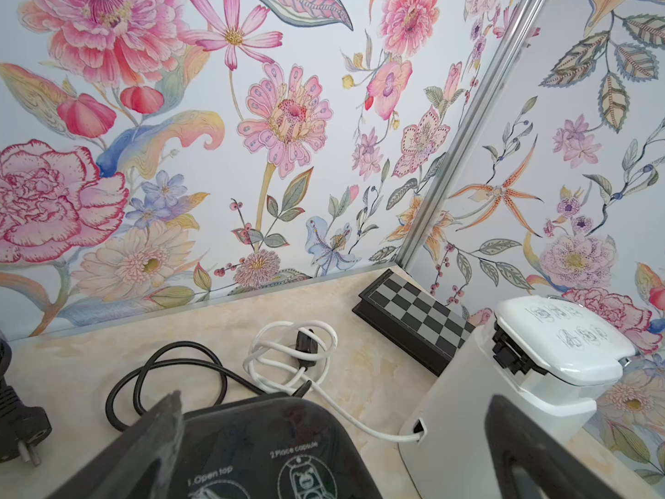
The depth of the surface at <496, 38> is 25.2 inches.
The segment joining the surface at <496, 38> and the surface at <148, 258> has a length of 30.3 inches.
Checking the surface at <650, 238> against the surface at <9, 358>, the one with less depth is the surface at <9, 358>.
